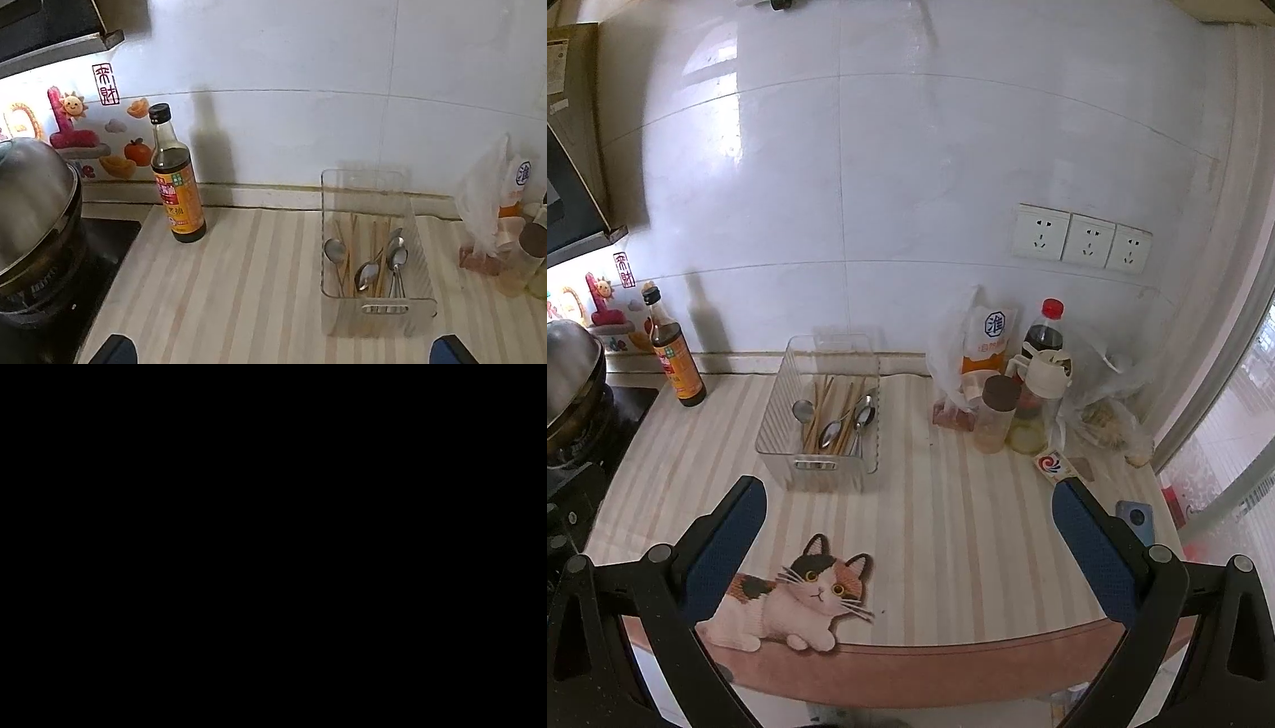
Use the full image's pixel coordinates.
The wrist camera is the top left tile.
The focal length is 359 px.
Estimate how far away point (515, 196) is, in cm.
51.0
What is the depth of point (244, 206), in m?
0.68
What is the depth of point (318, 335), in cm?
48.7
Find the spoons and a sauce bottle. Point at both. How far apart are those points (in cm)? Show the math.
Spoons: at (400, 256), depth ≈ 56.4 cm
Sauce bottle: at (177, 182), depth ≈ 52.9 cm
Gap across the image ≈ 37.3 cm
Depth gap = 56.4 - 52.9 = 3.5 cm
Total distance = √(gap across the image² + depth gap²) = √(37.3² + 3.5²) = 37.5 cm
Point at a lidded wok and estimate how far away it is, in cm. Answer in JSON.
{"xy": [11, 222], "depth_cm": 39.6}
